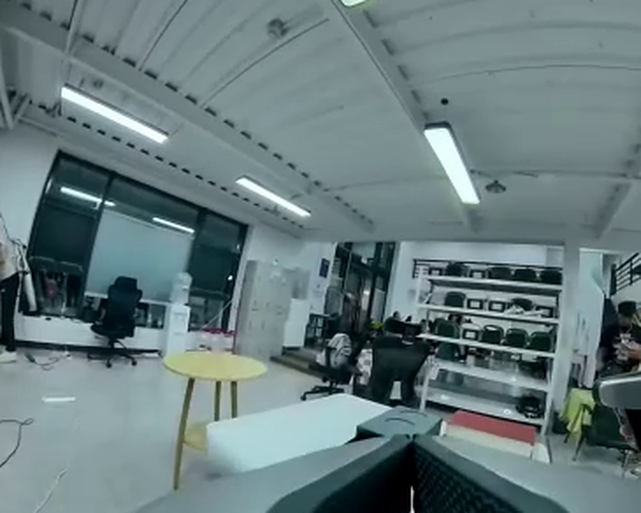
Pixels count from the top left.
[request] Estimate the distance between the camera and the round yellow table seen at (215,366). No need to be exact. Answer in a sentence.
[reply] By my estimate, the round yellow table seen at (215,366) is 1.5 m from the camera.
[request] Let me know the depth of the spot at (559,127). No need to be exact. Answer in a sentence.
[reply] The z-distance from the camera to the spot at (559,127) is 1.5 m.
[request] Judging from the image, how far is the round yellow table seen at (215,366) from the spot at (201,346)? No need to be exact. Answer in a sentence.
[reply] Going straight from the round yellow table seen at (215,366) to the spot at (201,346) covers 3.3 m.
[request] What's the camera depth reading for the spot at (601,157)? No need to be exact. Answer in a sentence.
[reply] By my estimate, the spot at (601,157) is 1.5 m from the camera.
